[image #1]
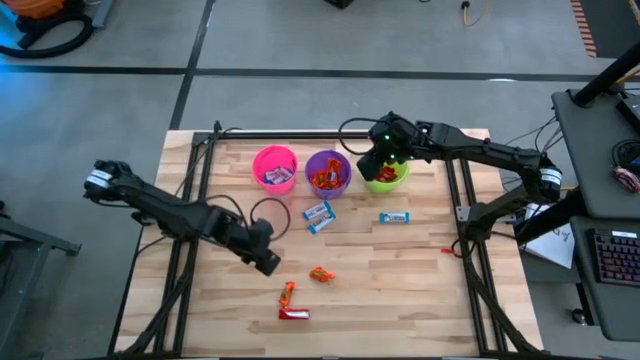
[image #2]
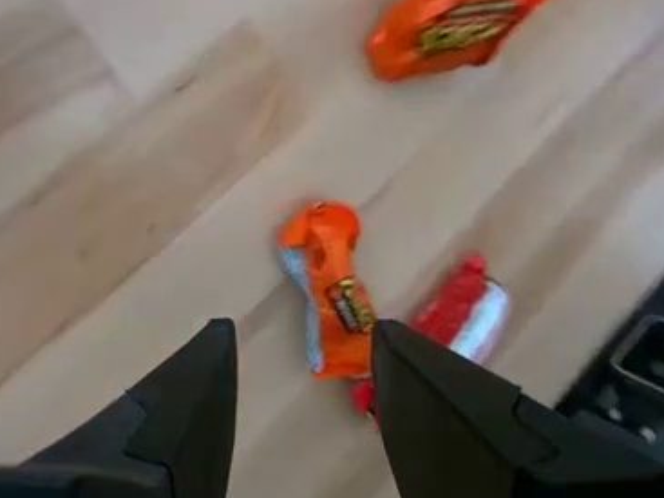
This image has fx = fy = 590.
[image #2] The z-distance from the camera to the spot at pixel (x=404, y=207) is twenty-six centimetres.
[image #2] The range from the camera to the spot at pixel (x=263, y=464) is twenty-five centimetres.
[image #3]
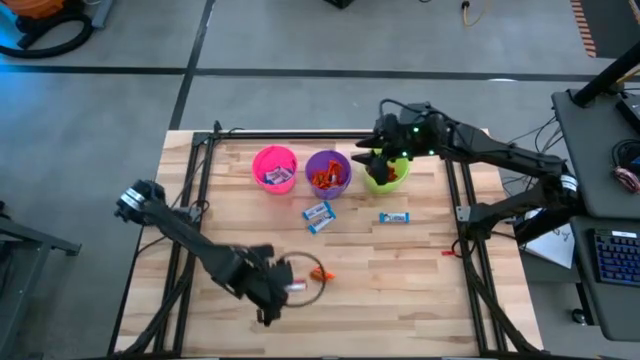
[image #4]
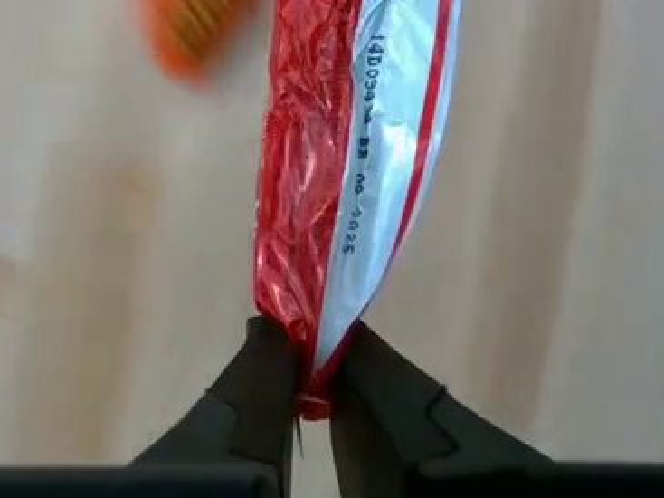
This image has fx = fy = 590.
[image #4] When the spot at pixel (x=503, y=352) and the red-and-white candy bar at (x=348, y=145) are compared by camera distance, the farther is the spot at pixel (x=503, y=352).
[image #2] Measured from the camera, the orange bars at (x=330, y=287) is twenty-two centimetres away.
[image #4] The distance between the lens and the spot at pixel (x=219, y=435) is six centimetres.
